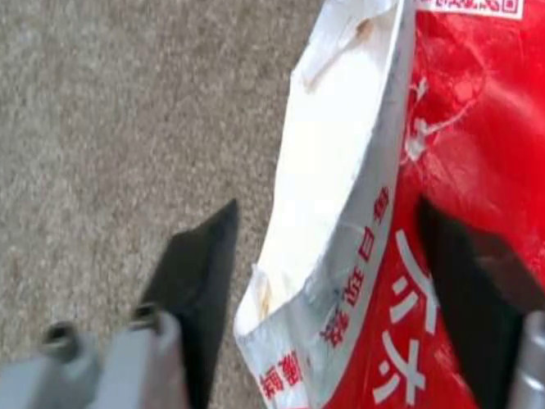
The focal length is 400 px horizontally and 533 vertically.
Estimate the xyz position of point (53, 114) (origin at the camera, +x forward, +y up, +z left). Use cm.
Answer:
(18.7, 3.0, 9.8)

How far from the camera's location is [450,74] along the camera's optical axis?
0.411ft

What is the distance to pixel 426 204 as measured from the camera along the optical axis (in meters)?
0.121

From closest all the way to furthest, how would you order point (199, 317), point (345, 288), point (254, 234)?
point (199, 317) < point (345, 288) < point (254, 234)

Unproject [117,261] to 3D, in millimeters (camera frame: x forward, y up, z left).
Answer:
(171, -18, 65)

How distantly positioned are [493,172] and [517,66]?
1.01 inches

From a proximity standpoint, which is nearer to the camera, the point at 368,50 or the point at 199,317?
the point at 199,317

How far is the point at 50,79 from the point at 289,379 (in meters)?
0.154

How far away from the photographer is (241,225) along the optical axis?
0.157 metres

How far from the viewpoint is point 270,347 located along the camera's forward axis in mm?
112

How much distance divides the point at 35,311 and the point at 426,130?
173 millimetres

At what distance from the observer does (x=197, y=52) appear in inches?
6.65

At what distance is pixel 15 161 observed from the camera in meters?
0.191

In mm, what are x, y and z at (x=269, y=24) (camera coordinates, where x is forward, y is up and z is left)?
(161, 53, 1)

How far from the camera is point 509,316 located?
0.078 meters

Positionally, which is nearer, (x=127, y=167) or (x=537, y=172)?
(x=537, y=172)

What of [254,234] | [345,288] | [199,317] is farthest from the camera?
[254,234]

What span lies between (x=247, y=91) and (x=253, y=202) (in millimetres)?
33

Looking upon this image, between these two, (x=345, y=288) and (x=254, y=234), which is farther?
(x=254, y=234)

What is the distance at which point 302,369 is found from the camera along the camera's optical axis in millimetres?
109

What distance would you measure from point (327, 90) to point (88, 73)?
0.388 ft

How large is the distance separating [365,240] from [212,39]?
97 millimetres

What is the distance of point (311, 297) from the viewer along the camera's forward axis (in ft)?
0.339
